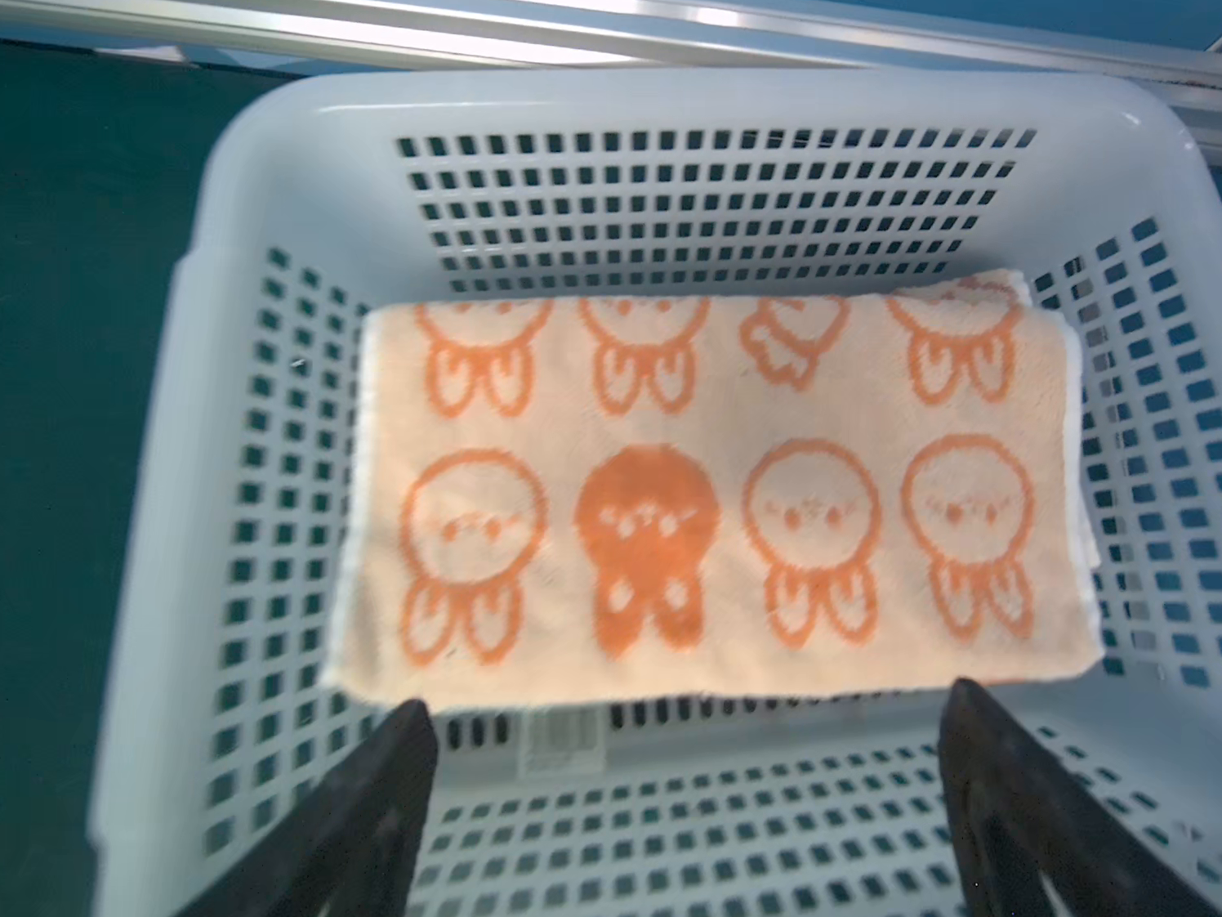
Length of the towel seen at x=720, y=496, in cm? 25.6 cm.
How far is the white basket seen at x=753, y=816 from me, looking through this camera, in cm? Around 19.2 cm.
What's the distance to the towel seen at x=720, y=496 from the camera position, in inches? About 7.8 in.
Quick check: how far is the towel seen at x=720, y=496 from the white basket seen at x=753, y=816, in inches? My estimate is 4.1 in.
